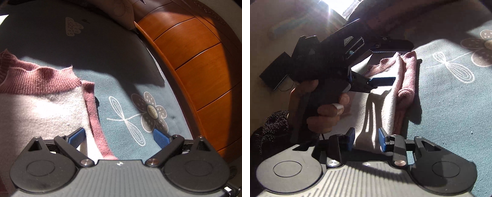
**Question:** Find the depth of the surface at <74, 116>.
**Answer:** Its depth is about 150 millimeters.

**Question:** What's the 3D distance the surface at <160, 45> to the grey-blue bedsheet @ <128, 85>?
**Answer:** Roughly 512 millimeters.

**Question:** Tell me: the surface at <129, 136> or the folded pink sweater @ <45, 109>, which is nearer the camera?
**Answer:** the folded pink sweater @ <45, 109>

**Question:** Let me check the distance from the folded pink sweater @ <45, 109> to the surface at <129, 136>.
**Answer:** They're about 165 millimeters apart.

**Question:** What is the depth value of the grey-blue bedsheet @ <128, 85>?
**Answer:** Looks like 316 millimeters.

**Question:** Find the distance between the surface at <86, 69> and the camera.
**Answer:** Roughly 232 millimeters from the viewpoint.

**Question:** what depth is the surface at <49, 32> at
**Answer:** The surface at <49, 32> sits about 202 millimeters away.

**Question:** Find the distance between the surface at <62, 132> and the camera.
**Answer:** About 128 millimeters.

